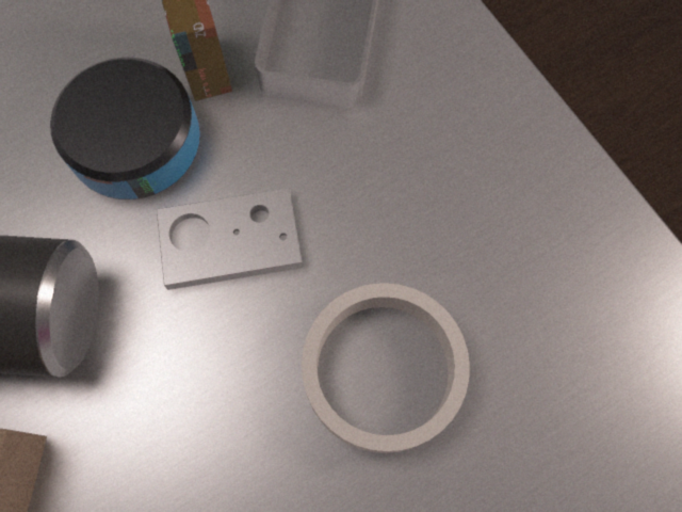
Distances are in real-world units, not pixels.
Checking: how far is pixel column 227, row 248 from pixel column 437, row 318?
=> 0.131 m.
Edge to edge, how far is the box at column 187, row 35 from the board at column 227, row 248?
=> 0.076 m.
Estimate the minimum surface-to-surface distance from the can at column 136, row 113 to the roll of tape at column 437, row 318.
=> 0.127 m.
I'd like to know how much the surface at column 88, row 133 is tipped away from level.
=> 0°.
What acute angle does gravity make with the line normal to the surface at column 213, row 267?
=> 0°.
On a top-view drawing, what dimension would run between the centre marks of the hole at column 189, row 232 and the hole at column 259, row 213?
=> 0.044 m.
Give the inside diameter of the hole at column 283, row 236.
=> 0.005 m.
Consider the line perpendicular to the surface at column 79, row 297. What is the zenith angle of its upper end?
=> 90°.
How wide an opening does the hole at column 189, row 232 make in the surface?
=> 0.025 m.
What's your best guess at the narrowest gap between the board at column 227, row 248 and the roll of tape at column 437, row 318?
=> 0.033 m.
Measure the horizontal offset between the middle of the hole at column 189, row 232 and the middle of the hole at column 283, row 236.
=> 0.057 m.
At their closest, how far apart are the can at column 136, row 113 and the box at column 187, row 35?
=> 0.005 m.
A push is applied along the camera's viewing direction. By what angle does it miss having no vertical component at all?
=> 72°.
